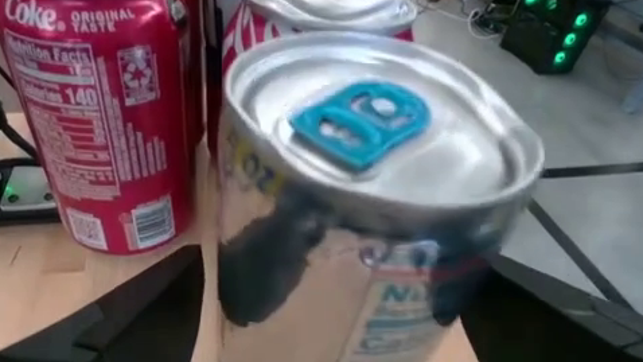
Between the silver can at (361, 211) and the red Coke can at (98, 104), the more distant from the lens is the red Coke can.
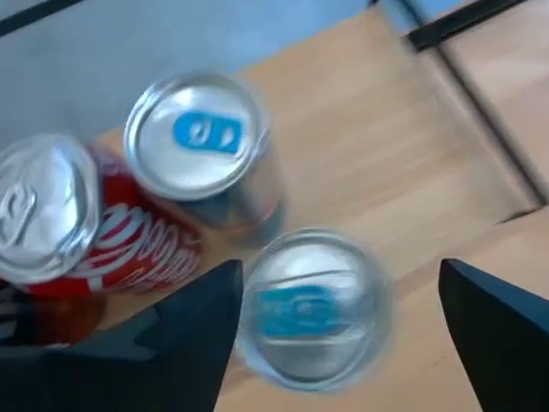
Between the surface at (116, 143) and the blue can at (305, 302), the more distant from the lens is the surface at (116, 143).
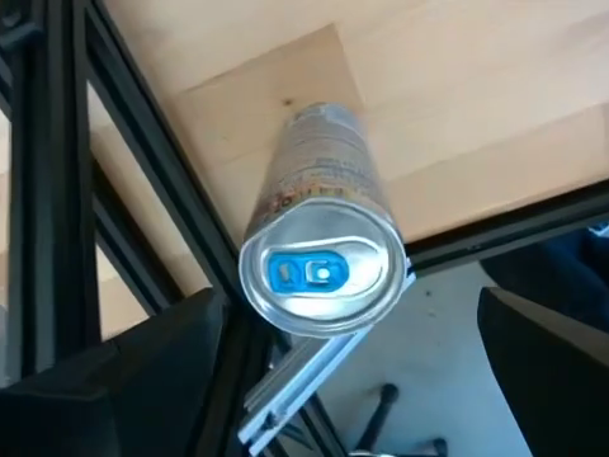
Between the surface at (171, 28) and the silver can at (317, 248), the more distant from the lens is the surface at (171, 28).
